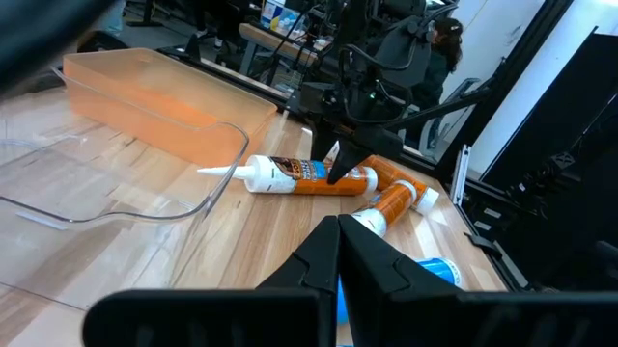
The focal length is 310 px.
(1) From the camera, how far is the orange-and-white sealant tube at (271, 173)?
Solution: 42.1 centimetres.
(2) How much does the wrist need to advance for the fingertips to be even with the orange sealant tube at (389, 203)?
Solution: 31.9 centimetres.
(3) How far should you strafe to line up with the orange sealant tube at (389, 203)?
Solution: 10.2 centimetres to the right.
(4) Am I to the right of the orange-and-white sealant tube at (271, 173), meaning I should slide left? Reply YES or NO.
Solution: YES.
